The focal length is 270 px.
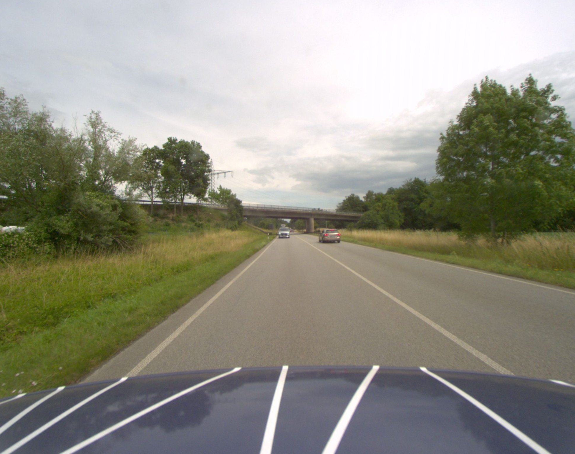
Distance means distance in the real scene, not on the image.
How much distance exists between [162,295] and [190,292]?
25.8 inches

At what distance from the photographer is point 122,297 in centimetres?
713

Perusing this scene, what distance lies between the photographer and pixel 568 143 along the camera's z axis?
1227 cm

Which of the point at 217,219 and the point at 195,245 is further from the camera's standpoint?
the point at 217,219

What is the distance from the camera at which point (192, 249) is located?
21.2 meters

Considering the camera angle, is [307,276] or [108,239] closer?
[307,276]

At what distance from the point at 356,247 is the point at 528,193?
1073 centimetres

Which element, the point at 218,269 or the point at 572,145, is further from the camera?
the point at 572,145

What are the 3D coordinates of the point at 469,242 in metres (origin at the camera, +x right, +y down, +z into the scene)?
(11.08, 0.97, 16.43)

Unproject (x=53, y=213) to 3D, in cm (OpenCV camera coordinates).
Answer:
(-1040, -60, 1183)

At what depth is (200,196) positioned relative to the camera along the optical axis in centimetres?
5175

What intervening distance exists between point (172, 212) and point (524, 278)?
52807 mm

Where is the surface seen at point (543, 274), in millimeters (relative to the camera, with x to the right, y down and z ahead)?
(8488, 1603, 8928)

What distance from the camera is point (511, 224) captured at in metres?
13.6

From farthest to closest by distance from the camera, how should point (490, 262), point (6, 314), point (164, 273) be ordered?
1. point (490, 262)
2. point (164, 273)
3. point (6, 314)

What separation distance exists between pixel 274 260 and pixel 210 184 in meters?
44.7

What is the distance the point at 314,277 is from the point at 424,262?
6.03m

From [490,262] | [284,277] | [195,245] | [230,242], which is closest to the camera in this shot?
[284,277]

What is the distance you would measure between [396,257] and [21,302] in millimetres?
14481

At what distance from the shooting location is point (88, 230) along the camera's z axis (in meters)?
12.1

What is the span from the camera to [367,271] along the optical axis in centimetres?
1001

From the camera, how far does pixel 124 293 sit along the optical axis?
25.3 feet

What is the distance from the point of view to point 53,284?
783 cm
